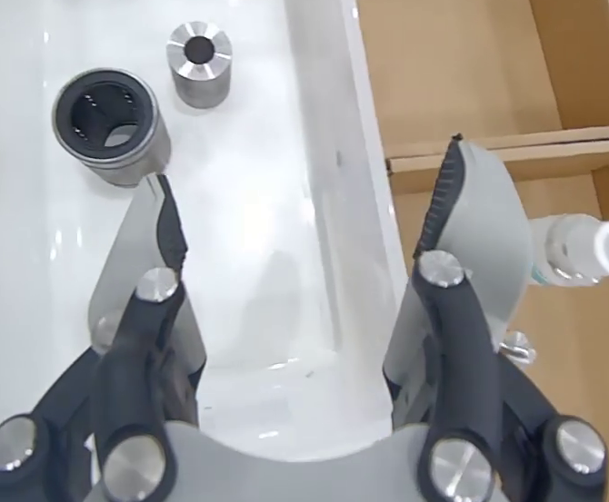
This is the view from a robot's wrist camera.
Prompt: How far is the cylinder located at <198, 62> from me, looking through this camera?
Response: approximately 9.4 inches

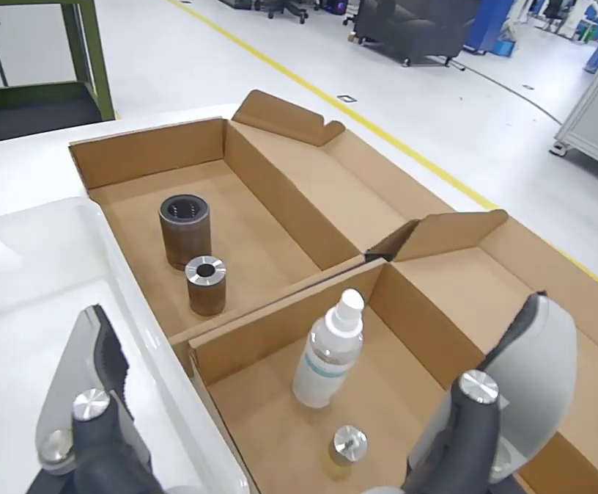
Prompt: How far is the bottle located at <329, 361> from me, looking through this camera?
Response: approximately 9.6 inches

